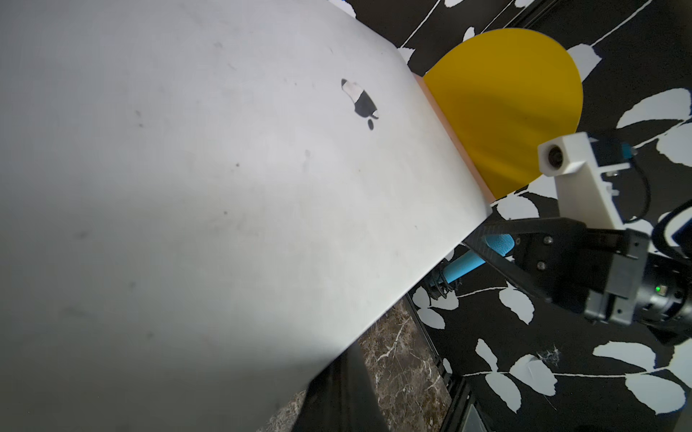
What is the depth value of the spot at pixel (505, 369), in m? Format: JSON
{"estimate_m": 0.688}
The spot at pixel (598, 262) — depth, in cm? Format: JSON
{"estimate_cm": 16.6}
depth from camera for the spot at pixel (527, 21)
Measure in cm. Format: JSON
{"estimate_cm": 53.2}
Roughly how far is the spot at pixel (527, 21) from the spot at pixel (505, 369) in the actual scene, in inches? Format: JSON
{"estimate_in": 32.7}
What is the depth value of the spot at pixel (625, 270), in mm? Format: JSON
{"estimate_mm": 156}
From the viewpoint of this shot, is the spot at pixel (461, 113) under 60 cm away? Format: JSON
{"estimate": true}
